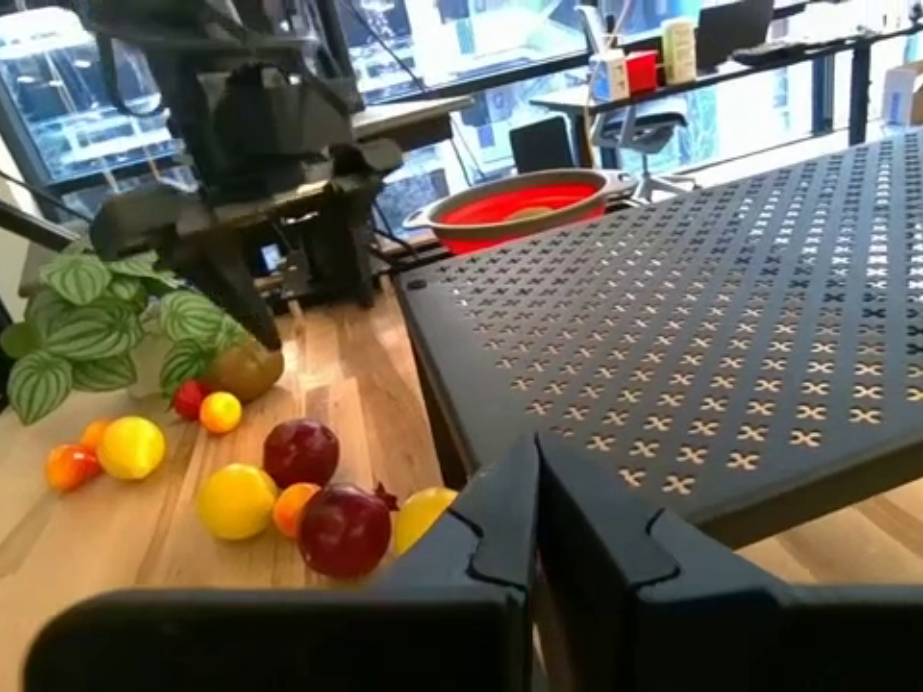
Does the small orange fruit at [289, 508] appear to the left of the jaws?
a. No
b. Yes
b

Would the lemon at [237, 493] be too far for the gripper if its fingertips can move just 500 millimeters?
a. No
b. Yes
a

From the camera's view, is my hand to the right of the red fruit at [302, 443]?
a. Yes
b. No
a

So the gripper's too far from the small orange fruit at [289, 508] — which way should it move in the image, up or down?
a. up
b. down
b

